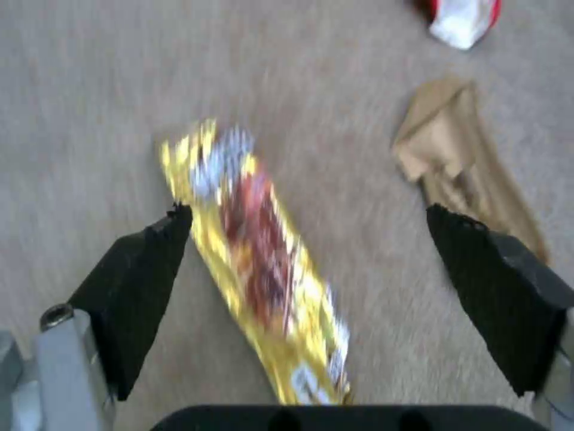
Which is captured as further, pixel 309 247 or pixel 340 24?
pixel 340 24

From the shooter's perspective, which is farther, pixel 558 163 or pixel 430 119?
pixel 558 163

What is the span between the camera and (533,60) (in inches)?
17.97

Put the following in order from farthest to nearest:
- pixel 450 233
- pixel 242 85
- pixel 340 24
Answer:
pixel 340 24, pixel 242 85, pixel 450 233

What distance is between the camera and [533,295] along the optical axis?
0.075m

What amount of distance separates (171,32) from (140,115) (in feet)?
0.252

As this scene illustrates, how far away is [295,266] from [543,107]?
0.441 metres

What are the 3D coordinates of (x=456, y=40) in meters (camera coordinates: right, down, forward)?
(0.232, -0.182, 0.395)

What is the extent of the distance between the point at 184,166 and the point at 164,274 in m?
0.117

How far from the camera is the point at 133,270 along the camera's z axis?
0.082 meters

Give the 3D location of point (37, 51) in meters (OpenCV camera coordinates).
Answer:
(-0.188, -0.093, 0.218)

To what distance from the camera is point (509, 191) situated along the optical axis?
243mm

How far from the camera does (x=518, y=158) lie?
1.166 feet

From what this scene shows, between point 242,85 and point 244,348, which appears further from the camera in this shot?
point 242,85

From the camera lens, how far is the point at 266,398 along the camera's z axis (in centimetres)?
18.3

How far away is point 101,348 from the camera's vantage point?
71mm

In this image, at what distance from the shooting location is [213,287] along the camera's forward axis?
19.7 cm

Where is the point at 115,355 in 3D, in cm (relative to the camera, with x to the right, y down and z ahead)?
(-4.3, 2.6, 7.3)

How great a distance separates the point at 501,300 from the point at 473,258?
0.046ft

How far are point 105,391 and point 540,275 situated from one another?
115mm

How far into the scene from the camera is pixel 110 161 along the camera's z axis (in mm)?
205

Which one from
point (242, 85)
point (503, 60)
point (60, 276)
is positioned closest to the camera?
point (60, 276)

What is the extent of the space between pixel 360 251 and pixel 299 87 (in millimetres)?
133
